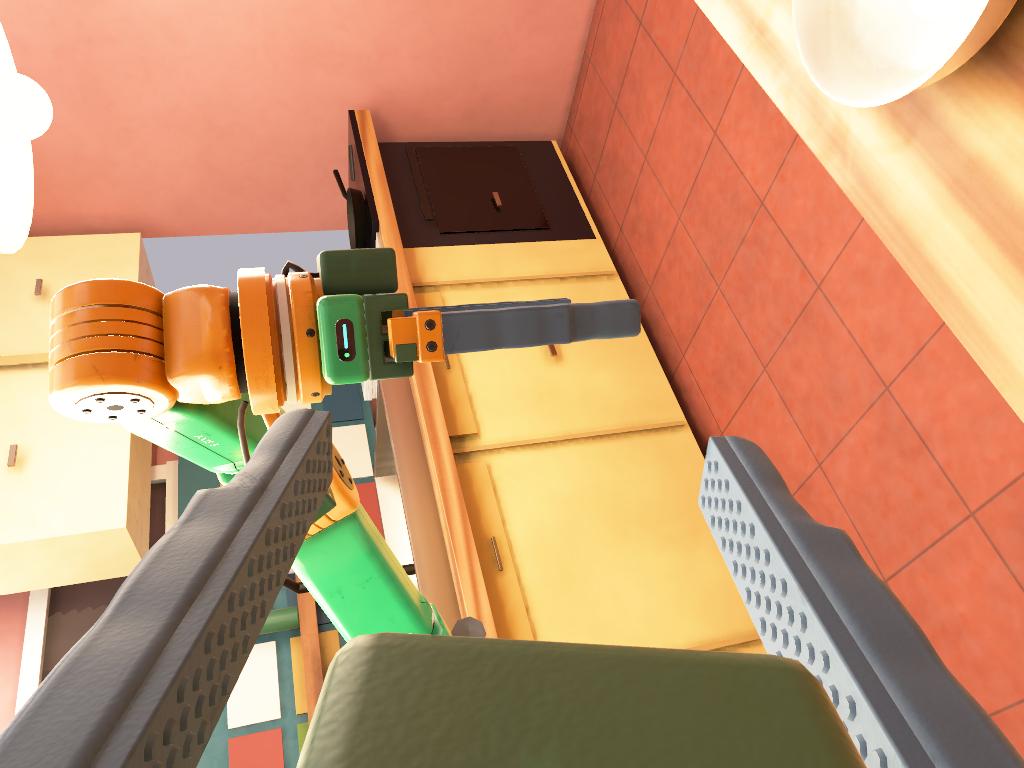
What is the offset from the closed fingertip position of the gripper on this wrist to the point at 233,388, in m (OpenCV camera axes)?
(-0.128, -0.014, 0.181)

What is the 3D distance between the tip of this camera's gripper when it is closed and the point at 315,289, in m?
0.22

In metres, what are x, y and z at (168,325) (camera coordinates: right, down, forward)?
(-0.155, -0.026, 0.344)

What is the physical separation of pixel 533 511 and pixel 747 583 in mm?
2090

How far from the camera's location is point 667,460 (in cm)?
239.0

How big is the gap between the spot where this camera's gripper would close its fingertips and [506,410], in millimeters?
2243

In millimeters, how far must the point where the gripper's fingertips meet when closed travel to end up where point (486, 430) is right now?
2187

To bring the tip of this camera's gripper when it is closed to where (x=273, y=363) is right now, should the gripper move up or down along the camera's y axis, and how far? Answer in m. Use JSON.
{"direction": "up", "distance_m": 0.025}

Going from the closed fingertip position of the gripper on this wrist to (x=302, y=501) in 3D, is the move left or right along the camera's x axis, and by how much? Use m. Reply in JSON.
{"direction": "left", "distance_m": 0.040}

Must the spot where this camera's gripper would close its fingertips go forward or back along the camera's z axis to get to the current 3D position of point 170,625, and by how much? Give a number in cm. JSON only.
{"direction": "back", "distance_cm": 7.3}

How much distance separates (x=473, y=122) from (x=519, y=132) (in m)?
0.23

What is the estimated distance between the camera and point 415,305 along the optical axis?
7.944 feet

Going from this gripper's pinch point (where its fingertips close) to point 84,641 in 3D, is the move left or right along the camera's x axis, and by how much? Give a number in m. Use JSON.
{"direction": "left", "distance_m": 0.053}

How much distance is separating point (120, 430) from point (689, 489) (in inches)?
75.53

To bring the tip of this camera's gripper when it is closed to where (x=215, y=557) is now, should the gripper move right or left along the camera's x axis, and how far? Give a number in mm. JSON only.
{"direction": "left", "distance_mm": 44}

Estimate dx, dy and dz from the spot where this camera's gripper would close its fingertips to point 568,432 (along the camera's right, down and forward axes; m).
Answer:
(0.175, 0.136, 2.227)

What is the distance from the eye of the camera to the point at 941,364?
5.261 feet

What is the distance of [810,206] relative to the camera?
1945 millimetres

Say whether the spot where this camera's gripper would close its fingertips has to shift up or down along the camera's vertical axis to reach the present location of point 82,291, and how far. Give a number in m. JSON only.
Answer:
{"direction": "up", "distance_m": 0.056}

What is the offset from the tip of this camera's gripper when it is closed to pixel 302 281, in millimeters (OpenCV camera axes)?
(-98, -64, 186)
